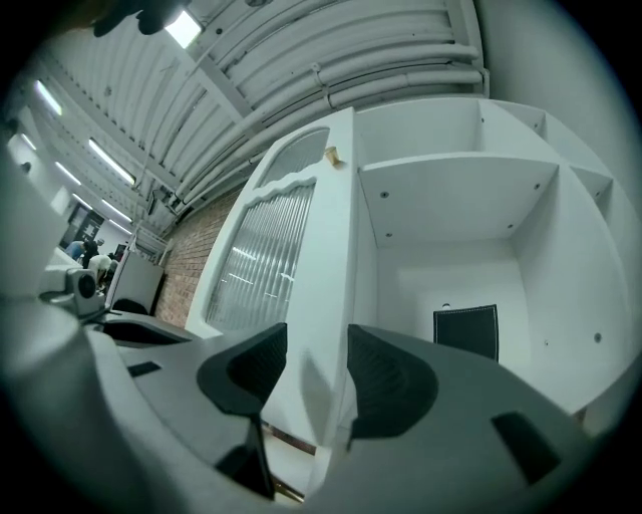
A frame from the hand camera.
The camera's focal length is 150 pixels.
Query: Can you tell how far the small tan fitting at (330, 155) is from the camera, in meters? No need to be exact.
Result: 0.21 m
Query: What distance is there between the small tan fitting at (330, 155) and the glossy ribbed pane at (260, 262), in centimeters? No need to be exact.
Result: 19 cm
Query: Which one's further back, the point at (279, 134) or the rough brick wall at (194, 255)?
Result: the rough brick wall at (194, 255)
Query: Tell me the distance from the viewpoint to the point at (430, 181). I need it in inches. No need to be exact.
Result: 8 in
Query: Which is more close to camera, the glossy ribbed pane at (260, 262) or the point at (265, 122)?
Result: the glossy ribbed pane at (260, 262)
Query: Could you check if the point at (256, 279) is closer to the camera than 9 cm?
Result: no
